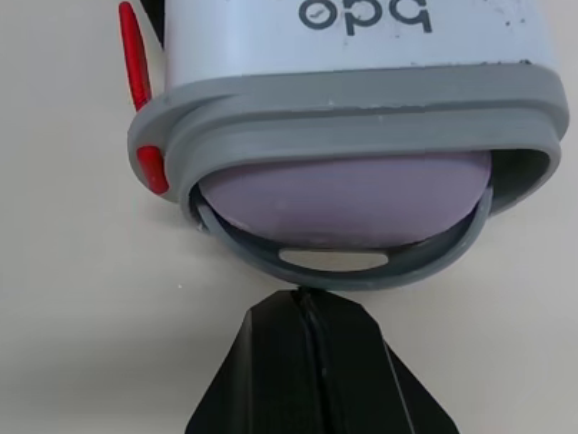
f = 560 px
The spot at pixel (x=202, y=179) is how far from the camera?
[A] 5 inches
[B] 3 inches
[B] 3 inches
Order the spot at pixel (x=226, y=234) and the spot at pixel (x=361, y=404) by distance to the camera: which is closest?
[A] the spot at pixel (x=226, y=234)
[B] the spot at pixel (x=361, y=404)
[B] the spot at pixel (x=361, y=404)
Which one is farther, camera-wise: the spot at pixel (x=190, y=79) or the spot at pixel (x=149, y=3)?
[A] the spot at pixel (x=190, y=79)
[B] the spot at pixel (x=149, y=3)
[B] the spot at pixel (x=149, y=3)
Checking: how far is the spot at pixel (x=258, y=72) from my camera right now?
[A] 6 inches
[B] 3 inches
[B] 3 inches
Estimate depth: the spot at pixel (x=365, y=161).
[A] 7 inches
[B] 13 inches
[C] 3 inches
[C] 3 inches
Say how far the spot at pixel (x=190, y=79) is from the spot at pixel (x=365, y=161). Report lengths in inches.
1 inch.
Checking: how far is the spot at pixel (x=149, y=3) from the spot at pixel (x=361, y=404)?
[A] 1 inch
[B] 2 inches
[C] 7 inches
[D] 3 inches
[D] 3 inches
